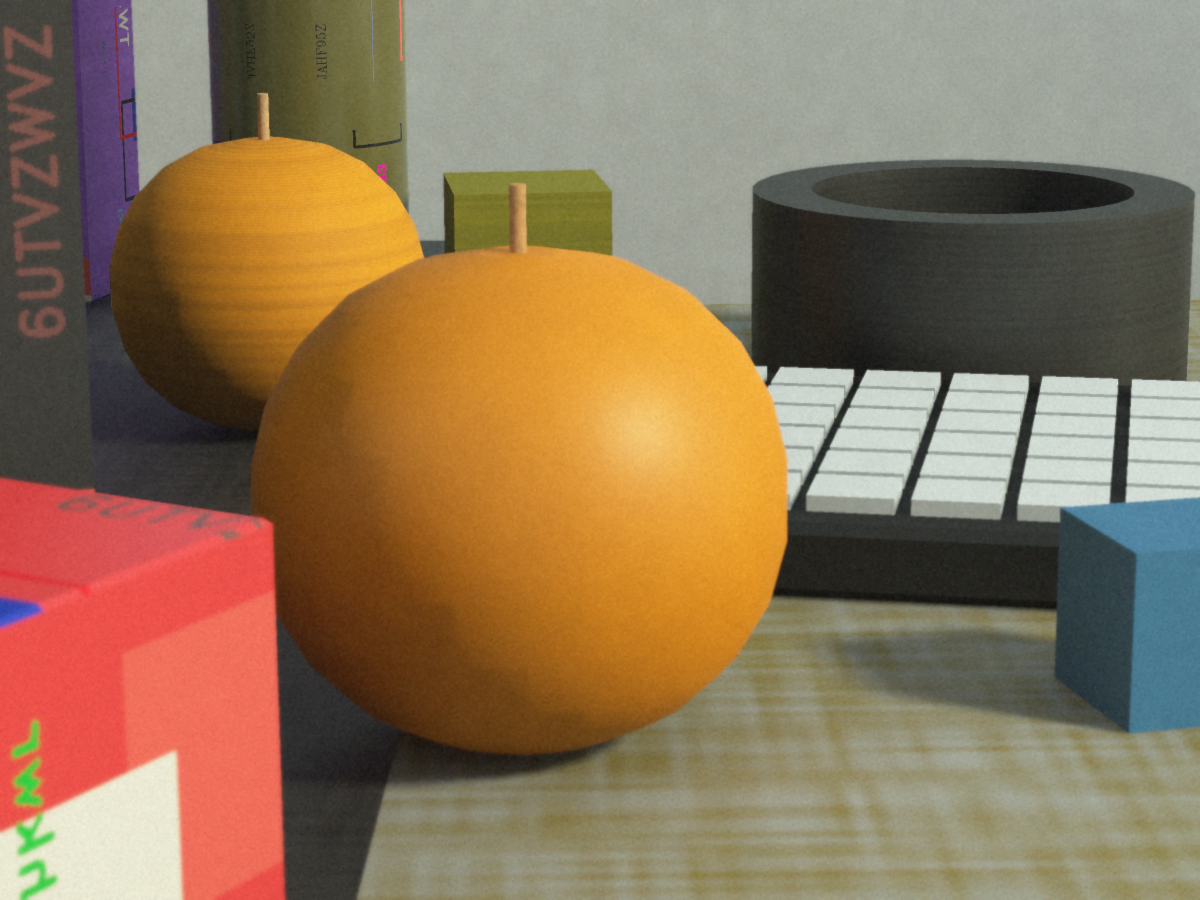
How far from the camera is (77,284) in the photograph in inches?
16.06

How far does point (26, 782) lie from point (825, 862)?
0.13m

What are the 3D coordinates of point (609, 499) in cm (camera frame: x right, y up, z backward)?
(0.1, -0.7, -39.7)

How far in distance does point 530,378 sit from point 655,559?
0.101ft

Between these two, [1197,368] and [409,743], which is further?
[1197,368]

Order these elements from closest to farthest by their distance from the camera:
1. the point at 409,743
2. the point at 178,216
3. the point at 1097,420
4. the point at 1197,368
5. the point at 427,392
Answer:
the point at 427,392, the point at 409,743, the point at 1097,420, the point at 178,216, the point at 1197,368

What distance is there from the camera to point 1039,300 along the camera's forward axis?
0.63 meters

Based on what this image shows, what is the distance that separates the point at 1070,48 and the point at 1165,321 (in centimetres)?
330.5

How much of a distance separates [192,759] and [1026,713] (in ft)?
0.54

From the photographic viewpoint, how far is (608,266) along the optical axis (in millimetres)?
424

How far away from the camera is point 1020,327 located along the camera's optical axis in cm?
63.2

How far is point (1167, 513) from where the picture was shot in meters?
0.46

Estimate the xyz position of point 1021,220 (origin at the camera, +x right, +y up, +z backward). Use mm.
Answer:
(93, 51, -630)

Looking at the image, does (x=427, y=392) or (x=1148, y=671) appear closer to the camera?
(x=427, y=392)

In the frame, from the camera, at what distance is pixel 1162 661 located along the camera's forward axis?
441 mm

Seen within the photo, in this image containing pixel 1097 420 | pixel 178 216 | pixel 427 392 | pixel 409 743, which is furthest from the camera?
pixel 178 216

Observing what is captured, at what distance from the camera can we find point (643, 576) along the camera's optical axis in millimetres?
401

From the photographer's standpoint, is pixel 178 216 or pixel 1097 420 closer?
pixel 1097 420

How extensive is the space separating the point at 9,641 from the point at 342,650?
0.366 ft

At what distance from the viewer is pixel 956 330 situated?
632mm

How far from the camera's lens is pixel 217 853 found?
340 mm

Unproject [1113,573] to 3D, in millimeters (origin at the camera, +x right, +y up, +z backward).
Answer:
(80, -19, -445)

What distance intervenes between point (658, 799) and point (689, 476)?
0.05m
